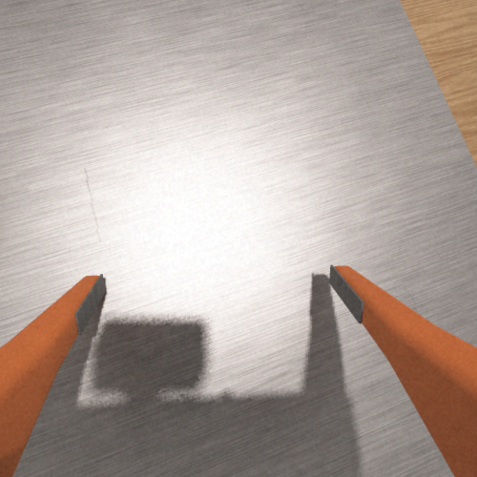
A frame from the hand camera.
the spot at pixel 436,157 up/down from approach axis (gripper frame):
4.2 cm up
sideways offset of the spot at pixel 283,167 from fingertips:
3.3 cm right
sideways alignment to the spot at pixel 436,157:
11.2 cm right
